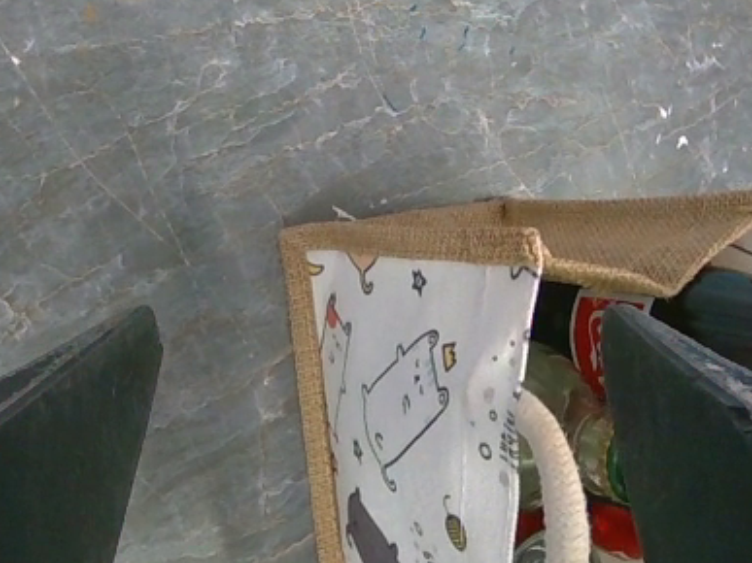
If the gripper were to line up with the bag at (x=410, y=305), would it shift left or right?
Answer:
right
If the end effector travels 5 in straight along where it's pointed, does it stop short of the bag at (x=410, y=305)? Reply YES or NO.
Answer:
NO
